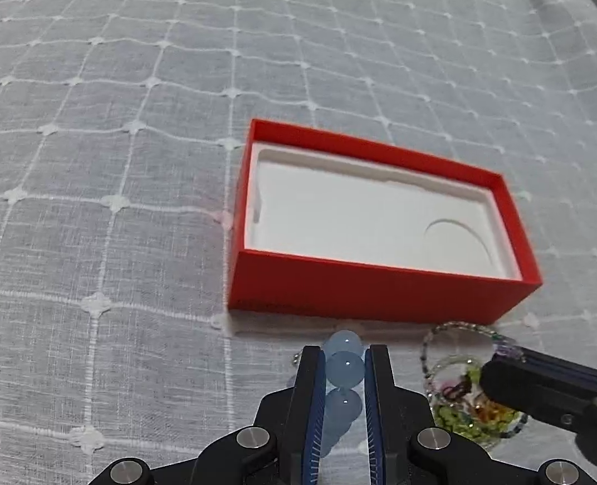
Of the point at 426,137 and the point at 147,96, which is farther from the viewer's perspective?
the point at 426,137

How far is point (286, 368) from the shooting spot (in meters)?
0.21

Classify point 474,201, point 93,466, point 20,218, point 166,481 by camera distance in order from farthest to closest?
point 474,201, point 20,218, point 93,466, point 166,481

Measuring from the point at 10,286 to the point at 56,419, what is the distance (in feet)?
0.26

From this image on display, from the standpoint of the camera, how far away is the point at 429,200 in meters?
0.26

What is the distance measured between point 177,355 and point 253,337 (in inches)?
1.68

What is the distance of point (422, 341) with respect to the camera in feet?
0.78

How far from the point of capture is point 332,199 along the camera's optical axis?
23.7 centimetres

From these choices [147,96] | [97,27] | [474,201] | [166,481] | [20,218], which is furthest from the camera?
[97,27]

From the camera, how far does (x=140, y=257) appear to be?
0.22m

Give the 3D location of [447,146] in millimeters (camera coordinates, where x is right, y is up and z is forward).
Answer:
(146, 97, 380)

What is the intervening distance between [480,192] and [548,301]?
4.40 inches

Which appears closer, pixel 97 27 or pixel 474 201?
pixel 474 201

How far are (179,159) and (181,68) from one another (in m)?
0.13

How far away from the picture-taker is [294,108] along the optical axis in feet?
1.13

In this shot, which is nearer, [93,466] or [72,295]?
[93,466]

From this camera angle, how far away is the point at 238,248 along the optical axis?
18.1 centimetres

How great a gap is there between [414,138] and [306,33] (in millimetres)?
207

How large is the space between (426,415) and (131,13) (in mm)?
496

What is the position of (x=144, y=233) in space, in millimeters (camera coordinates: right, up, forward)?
(-93, 5, 233)

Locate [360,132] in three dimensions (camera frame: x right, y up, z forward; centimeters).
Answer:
(5.3, 9.7, 34.9)

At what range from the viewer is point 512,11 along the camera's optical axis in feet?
2.07

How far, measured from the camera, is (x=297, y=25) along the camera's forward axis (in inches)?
18.30
